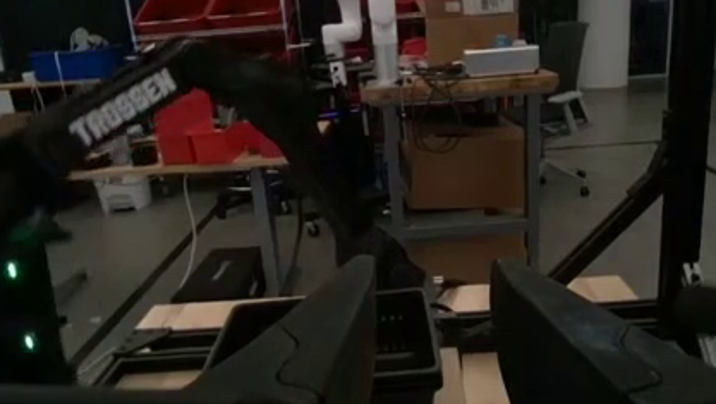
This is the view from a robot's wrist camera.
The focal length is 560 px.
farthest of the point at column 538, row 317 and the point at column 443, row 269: point at column 443, row 269
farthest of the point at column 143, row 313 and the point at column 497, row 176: point at column 143, row 313
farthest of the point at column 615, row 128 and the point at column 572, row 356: point at column 615, row 128
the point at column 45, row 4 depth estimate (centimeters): 468
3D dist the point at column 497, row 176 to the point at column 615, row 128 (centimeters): 303
